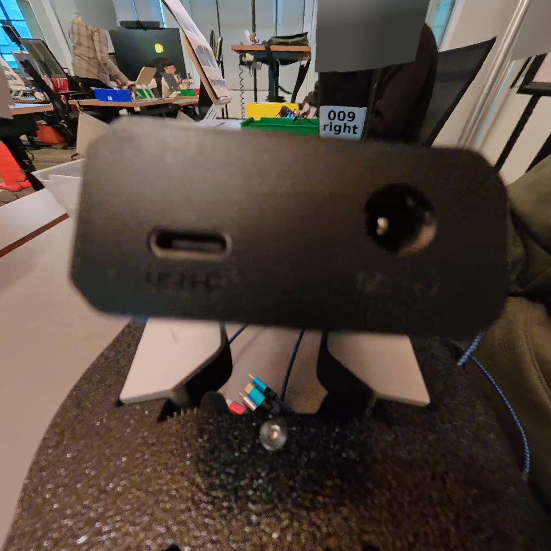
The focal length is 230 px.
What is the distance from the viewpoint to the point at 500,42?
2646 mm

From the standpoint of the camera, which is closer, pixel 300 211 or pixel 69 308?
pixel 300 211

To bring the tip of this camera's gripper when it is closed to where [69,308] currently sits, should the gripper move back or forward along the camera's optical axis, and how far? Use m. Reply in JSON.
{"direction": "forward", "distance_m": 0.130}

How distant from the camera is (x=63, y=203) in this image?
369mm

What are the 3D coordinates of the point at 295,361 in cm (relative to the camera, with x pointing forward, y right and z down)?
(22.5, 2.0, 8.4)

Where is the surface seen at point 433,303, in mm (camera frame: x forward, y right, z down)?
(36, 25, 4)

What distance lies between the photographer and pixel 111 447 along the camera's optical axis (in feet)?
0.164

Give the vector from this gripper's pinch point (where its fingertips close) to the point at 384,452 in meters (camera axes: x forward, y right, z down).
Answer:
(-0.097, 0.022, 0.046)

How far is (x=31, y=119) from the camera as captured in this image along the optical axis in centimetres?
155.0

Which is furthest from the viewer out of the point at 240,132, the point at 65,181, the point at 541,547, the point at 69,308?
the point at 65,181

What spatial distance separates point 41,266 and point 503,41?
4459 mm

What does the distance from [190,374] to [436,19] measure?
5.266 m

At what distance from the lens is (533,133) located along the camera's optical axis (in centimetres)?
231.0

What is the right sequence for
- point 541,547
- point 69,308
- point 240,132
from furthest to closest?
point 69,308
point 541,547
point 240,132

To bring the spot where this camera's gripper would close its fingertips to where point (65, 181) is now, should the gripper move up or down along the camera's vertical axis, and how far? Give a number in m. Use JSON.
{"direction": "up", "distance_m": 0.126}

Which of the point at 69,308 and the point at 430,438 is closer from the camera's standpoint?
the point at 430,438

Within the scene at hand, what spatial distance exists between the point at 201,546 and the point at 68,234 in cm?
51.8

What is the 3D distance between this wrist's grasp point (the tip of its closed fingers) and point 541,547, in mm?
267

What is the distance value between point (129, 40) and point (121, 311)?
7.073 meters

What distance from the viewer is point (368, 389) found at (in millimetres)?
62

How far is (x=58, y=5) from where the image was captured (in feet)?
15.199

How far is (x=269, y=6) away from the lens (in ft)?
14.736

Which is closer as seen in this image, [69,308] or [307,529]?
[307,529]

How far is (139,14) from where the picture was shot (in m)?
4.848

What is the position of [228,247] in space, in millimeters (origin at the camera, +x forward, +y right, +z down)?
(36, -7, -4)

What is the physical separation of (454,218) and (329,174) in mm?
20

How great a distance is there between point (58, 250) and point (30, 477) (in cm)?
44.1
